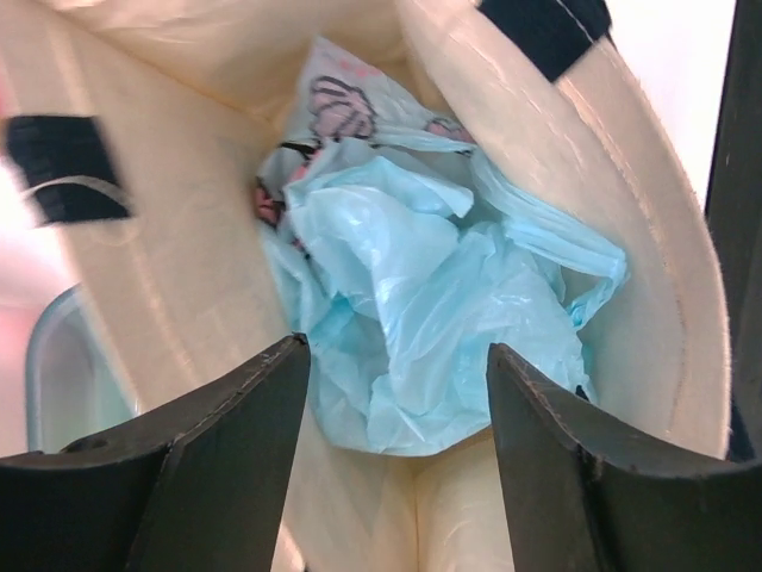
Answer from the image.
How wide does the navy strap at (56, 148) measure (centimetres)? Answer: 2.6 cm
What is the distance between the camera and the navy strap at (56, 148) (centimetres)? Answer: 16.8 cm
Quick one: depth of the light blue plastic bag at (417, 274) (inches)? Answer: 9.4 in
